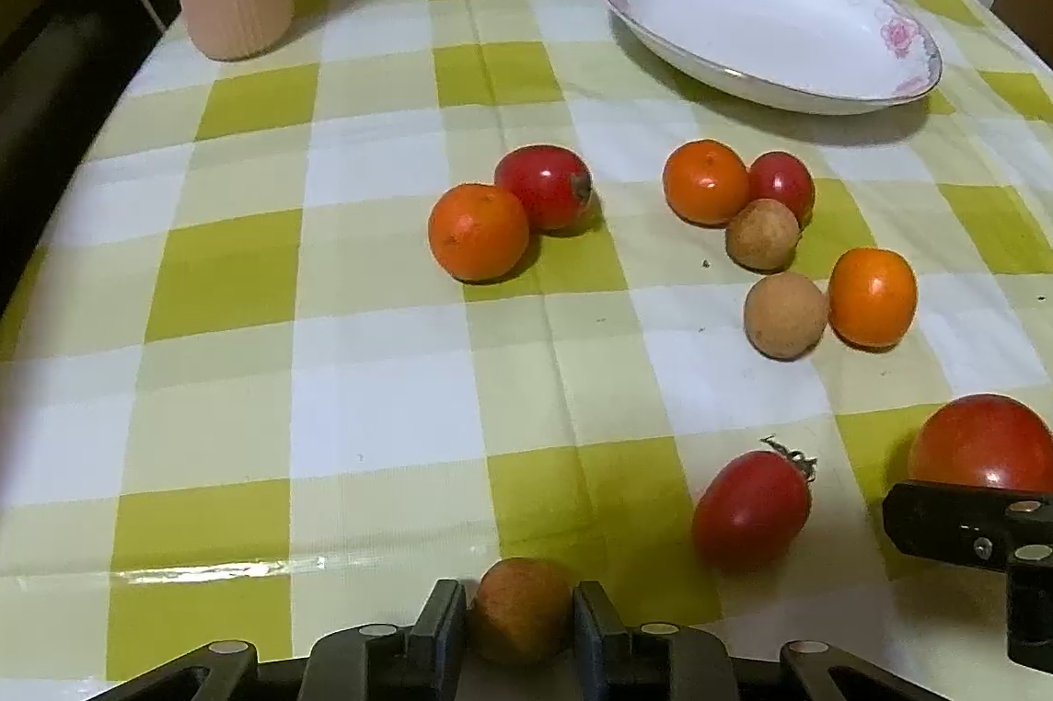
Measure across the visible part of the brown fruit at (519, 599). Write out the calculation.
Physical size ≈ 2.4 cm
Endpoints: (519, 557), (519, 665)
Apparent size = 665 - 557 = 108 px
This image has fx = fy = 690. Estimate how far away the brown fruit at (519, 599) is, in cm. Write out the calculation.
Depth = focal length × physical size / apparent size = 690 × 2.4 / 108 = 15.3 cm
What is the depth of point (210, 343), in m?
0.205
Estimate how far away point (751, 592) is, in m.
0.173
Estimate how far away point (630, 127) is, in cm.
26.6
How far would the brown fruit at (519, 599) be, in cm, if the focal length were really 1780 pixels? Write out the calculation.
Depth = focal length × physical size / apparent size = 1780 × 2.4 / 108 = 39.6 cm
